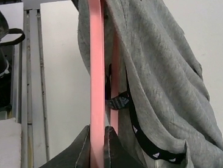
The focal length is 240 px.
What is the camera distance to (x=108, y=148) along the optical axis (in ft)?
0.335

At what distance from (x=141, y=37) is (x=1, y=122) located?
317mm

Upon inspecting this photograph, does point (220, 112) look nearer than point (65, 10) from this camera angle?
Yes

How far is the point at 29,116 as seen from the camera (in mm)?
423

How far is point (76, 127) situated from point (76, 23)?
1.054 ft

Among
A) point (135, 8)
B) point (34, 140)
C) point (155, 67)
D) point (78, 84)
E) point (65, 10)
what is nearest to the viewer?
point (135, 8)

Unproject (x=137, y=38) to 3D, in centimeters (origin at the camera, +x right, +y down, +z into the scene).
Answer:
(2.0, -3.4, 18.5)

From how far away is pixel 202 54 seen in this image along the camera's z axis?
1.743 ft

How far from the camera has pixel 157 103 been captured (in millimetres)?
206

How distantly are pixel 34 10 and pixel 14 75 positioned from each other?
295 mm

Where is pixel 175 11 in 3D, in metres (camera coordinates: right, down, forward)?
(0.174, -0.193, 0.663)

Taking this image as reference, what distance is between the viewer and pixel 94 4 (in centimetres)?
12.7

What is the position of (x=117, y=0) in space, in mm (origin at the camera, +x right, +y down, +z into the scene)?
(4, -51, 154)

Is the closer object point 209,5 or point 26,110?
point 26,110

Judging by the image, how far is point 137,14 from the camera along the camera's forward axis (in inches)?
6.96

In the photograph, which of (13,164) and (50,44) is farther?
(50,44)

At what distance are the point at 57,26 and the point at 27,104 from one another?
24.9 cm

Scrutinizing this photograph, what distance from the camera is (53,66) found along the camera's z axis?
1.652 feet

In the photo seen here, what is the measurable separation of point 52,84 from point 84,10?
1.043 ft

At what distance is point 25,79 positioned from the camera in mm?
491

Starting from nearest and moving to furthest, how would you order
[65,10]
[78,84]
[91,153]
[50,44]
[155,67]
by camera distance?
[91,153], [155,67], [78,84], [50,44], [65,10]

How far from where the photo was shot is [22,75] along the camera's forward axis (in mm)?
499

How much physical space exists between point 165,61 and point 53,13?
532 millimetres
